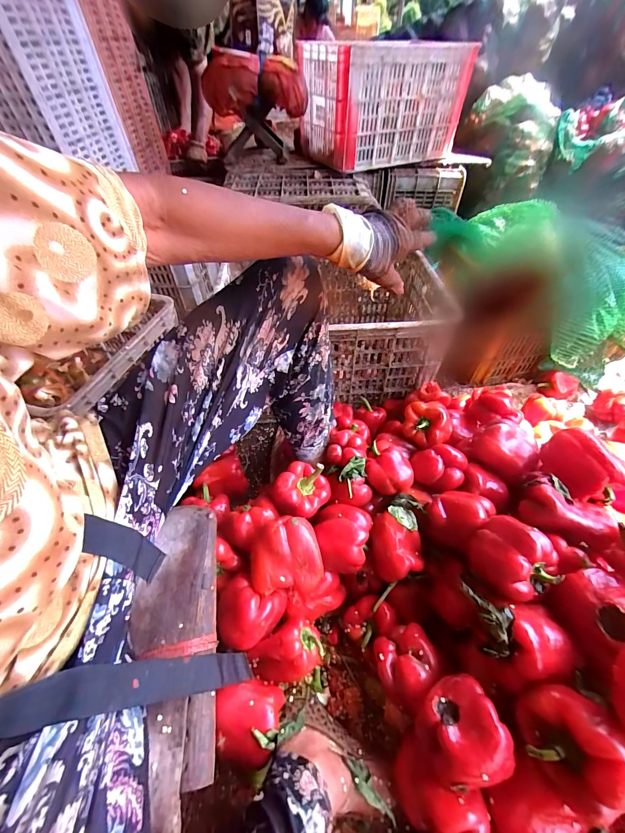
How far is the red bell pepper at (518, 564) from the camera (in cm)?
42.8
